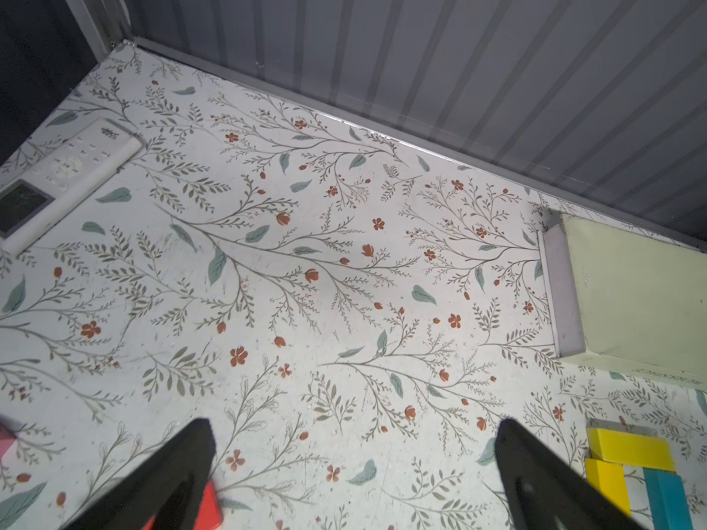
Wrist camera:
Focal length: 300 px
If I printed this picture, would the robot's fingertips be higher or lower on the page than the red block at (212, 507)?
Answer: higher
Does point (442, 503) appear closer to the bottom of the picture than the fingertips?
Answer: yes
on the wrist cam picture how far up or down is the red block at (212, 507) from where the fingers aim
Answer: down 16.1 centimetres
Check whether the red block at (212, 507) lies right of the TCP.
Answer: no
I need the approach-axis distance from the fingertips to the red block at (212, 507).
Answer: approx. 5.7 centimetres
